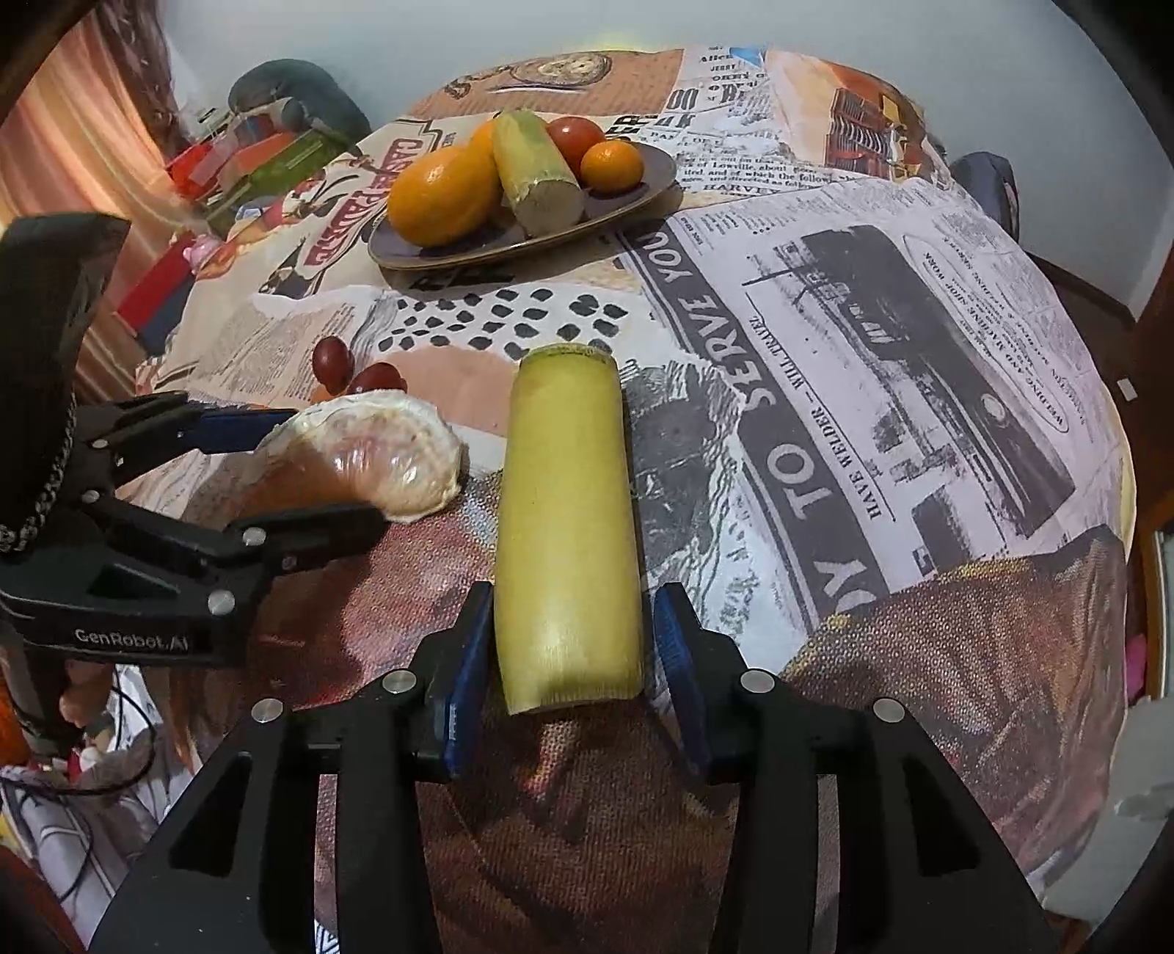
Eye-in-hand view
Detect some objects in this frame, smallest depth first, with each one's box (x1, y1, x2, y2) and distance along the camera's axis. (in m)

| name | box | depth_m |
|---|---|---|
| red grape | [347, 362, 406, 394] | 0.171 |
| green sugarcane piece | [492, 110, 585, 237] | 0.176 |
| red grape | [312, 336, 354, 395] | 0.188 |
| orange fruit | [387, 145, 501, 248] | 0.191 |
| orange fruit | [579, 139, 644, 194] | 0.209 |
| red tomato | [547, 117, 605, 176] | 0.218 |
| brown oval plate | [368, 144, 677, 271] | 0.224 |

